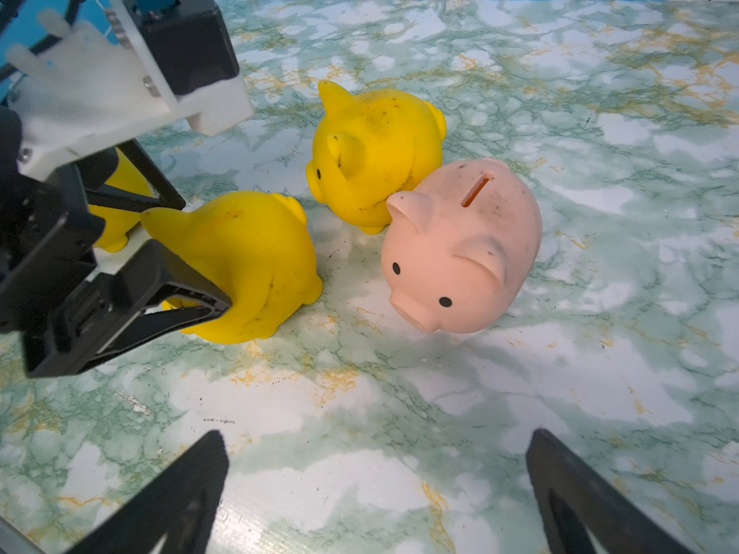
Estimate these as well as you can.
[INFO] 3D dist the pink pig at (460,249) to the point at (84,144): 177 mm
[INFO] closer: the pink pig at (460,249) or the point at (464,523): The pink pig at (460,249)
[INFO] farther item, the point at (335,403) vs the point at (84,144): The point at (335,403)
[INFO] closest between the point at (384,475) and the point at (371,247): The point at (384,475)
[INFO] the point at (65,299) distance from lens: 136 mm
[INFO] the point at (377,219) depth: 264 mm
[INFO] Euclidean the point at (335,403)–the point at (65,299): 174 mm
